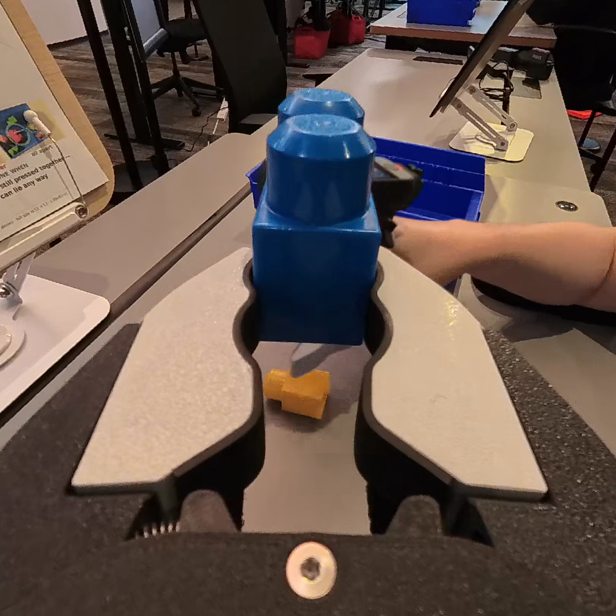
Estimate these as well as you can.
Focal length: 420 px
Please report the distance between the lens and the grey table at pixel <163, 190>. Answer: approx. 70.9cm
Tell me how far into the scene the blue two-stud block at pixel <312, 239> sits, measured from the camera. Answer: approx. 10.1cm
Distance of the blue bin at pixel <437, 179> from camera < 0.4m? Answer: no
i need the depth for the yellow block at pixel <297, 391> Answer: approx. 37.6cm
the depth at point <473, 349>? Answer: approx. 8.8cm
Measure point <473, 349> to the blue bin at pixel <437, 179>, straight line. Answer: approx. 61.3cm
